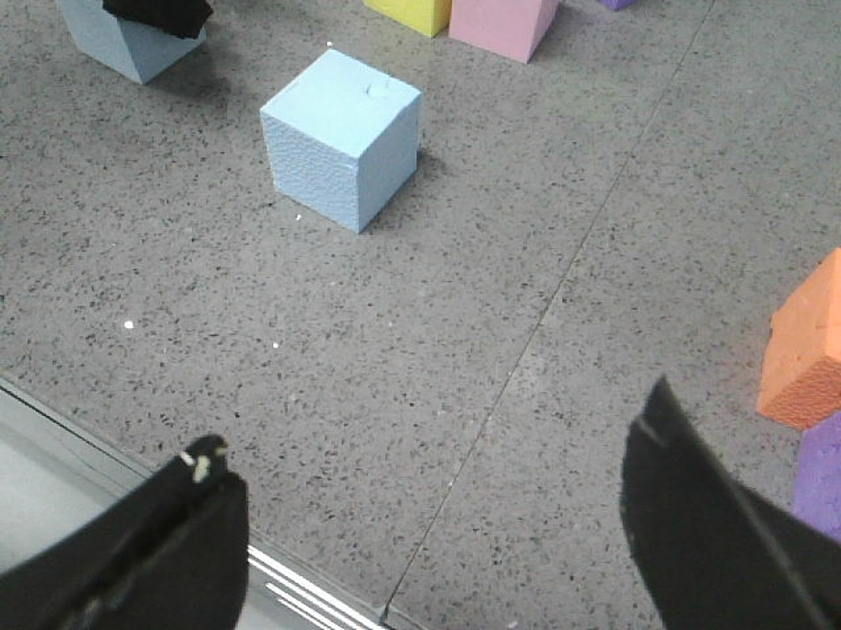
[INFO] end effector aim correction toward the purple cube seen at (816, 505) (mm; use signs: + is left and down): -162, 104
